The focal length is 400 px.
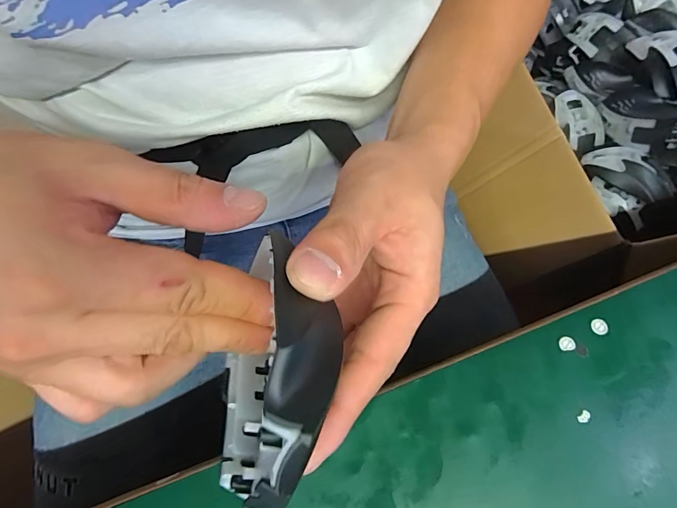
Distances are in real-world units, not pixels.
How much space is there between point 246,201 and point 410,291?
0.271 feet

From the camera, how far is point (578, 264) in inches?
17.59

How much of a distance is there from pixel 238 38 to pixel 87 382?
0.20 metres

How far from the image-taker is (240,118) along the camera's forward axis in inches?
10.36

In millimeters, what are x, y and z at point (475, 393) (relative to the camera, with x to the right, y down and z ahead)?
(86, 87, 250)

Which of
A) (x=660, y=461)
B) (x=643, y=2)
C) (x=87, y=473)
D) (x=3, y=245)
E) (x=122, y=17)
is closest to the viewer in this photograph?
(x=3, y=245)

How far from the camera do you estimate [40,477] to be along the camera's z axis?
368 mm

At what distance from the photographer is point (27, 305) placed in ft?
0.43

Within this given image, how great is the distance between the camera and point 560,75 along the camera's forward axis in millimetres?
582

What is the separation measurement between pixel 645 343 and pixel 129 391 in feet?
0.98

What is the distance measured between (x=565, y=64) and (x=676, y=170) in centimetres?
20.4

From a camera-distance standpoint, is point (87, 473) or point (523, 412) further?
point (87, 473)

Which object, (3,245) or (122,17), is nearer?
(3,245)

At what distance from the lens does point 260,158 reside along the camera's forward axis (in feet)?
0.99

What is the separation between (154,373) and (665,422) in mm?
289

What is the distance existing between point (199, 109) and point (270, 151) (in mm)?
60

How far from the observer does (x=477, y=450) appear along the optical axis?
237mm

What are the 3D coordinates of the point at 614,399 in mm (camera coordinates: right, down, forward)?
(171, 90, 248)

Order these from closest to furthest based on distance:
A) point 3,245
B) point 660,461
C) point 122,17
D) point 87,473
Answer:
point 3,245
point 122,17
point 660,461
point 87,473

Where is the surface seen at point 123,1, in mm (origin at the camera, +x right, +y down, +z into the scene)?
(-112, -131, 208)

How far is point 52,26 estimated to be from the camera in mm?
199

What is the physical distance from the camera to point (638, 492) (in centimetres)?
22.9

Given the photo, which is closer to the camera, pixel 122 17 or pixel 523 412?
pixel 122 17
